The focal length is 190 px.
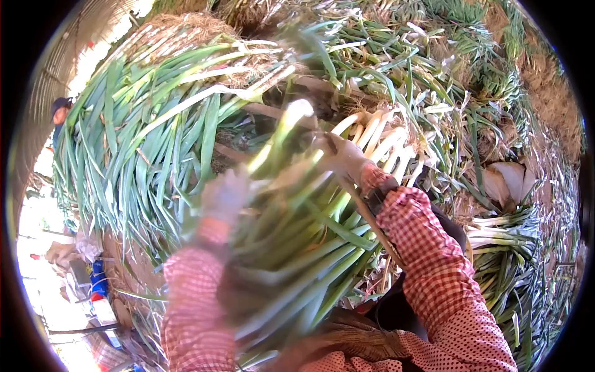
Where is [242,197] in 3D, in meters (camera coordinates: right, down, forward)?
(-0.120, -0.001, 0.356)

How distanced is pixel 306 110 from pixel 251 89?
0.708 feet

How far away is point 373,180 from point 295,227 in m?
0.205

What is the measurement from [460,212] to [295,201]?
0.743 metres

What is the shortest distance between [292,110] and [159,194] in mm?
463

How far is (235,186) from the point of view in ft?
1.134

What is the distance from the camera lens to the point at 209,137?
49.4 centimetres

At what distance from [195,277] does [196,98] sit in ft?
1.633

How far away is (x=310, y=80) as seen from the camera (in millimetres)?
603

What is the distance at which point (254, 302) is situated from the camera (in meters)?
0.366

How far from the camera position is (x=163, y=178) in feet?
1.472

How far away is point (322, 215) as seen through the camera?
0.417 meters

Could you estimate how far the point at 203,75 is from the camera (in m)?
0.428

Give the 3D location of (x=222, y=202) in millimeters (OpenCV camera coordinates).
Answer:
(-153, 9, 335)

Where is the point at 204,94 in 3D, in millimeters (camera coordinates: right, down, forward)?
(-300, -314, 458)

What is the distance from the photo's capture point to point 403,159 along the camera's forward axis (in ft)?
1.618

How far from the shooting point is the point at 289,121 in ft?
1.573
